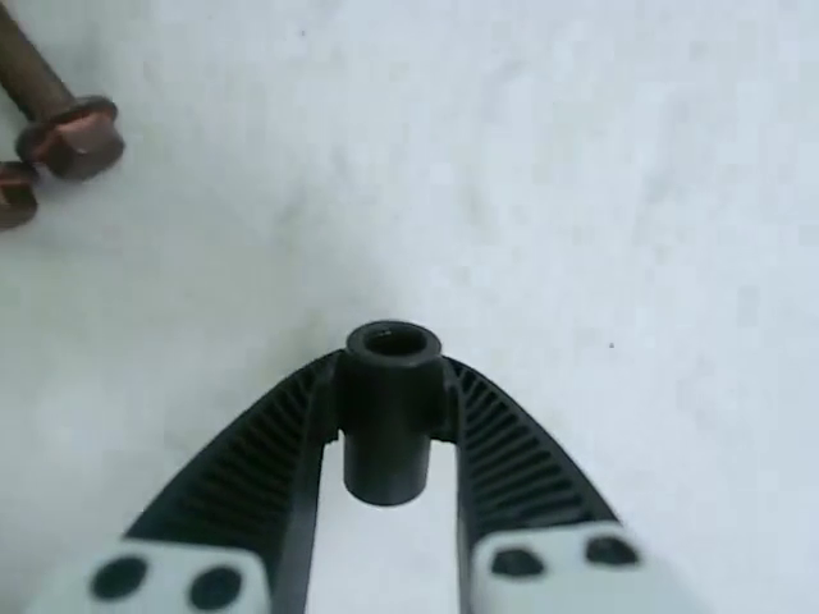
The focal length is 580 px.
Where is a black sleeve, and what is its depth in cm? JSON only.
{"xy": [387, 441], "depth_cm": 12.0}
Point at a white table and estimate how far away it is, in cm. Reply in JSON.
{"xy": [614, 192], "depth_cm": 15.7}
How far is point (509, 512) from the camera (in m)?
0.09
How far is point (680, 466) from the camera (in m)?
0.17
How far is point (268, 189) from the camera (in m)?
0.14
